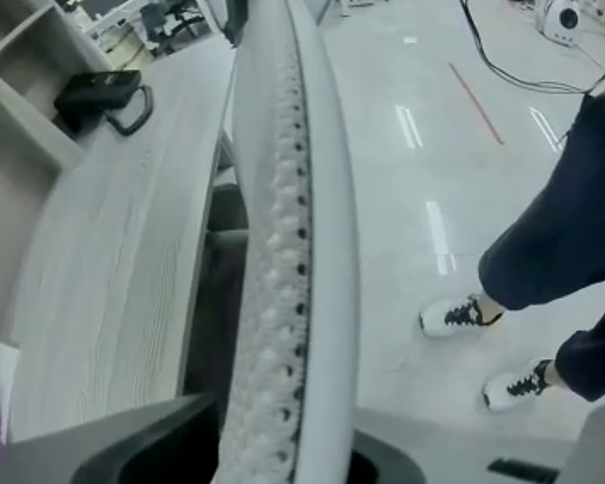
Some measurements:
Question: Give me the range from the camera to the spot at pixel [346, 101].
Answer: 138.8 centimeters.

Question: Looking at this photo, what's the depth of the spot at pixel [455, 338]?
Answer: 81.8 centimeters.

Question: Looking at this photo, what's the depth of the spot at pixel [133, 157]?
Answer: 36.4 centimeters.

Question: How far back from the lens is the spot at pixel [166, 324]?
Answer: 22.7 centimeters.

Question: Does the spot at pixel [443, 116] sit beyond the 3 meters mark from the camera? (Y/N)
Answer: N.

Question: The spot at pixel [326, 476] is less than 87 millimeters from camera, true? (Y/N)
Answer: Y.

